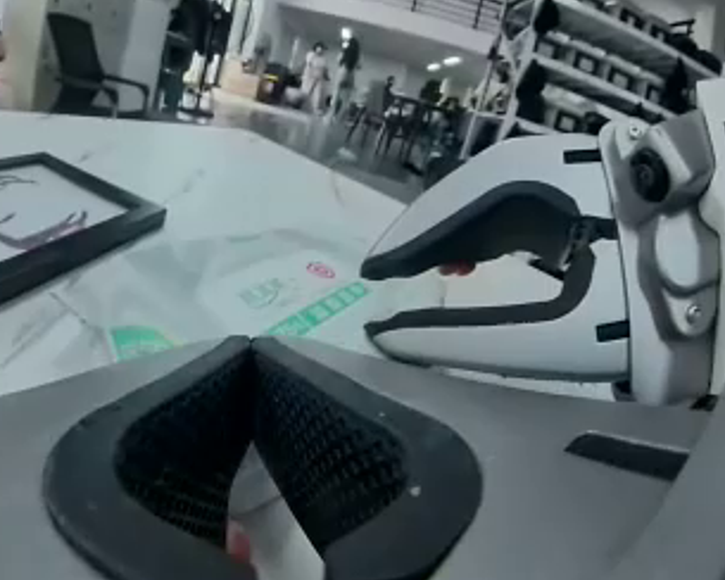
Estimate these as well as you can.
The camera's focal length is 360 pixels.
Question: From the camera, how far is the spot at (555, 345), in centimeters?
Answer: Roughly 14.0cm.

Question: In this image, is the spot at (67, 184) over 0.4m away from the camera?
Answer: no

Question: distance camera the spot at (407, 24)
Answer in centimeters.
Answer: 453.6cm from the camera.

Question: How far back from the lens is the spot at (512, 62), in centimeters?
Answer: Around 210.5cm.

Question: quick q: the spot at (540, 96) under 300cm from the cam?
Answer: yes

